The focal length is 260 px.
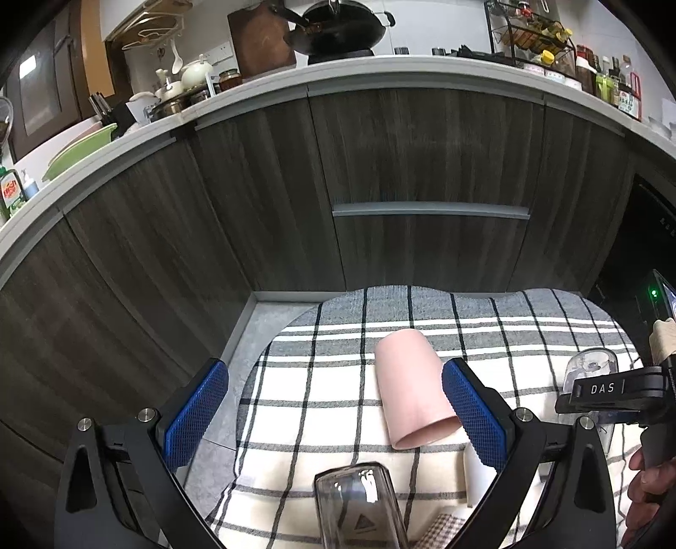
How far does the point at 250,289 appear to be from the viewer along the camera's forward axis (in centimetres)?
102.2

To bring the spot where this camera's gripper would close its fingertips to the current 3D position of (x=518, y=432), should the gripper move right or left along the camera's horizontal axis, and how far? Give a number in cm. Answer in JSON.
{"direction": "right", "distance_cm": 5.7}

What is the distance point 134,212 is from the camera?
45.6 centimetres

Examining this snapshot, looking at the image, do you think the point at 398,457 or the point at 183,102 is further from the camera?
the point at 183,102

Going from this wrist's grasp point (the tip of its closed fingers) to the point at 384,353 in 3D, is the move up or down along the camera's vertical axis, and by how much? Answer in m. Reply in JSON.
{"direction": "down", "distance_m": 0.030}

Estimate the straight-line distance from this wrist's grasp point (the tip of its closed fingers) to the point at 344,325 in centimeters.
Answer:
21.3

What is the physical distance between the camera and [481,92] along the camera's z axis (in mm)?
400

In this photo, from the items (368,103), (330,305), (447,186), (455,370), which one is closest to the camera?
(455,370)

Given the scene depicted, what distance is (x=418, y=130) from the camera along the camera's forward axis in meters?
0.511

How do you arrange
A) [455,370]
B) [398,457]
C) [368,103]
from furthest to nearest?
1. [368,103]
2. [398,457]
3. [455,370]

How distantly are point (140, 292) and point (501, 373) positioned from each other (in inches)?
27.89

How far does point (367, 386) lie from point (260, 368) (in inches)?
5.41

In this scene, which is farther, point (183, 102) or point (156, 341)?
point (183, 102)

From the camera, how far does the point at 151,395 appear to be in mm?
494

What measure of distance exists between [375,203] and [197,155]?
554mm

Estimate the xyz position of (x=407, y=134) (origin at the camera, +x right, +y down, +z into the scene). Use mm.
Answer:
(173, -362, 526)

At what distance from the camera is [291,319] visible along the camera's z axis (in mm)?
1024

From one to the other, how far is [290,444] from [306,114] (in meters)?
0.652

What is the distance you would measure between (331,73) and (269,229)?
0.509 meters

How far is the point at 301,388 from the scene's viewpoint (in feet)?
0.935

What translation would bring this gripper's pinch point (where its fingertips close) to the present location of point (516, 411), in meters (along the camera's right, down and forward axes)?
(0.060, 0.007, -0.067)

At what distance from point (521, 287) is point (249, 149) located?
3.285 ft

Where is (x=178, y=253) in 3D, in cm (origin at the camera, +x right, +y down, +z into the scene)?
(-43.4, -9.3, 62.3)

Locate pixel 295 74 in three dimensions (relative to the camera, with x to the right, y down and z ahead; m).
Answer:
(-0.090, -0.479, 0.436)

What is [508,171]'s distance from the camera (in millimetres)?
521

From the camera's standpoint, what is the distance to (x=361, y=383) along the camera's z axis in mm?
278

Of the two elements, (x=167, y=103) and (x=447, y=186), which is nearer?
(x=447, y=186)
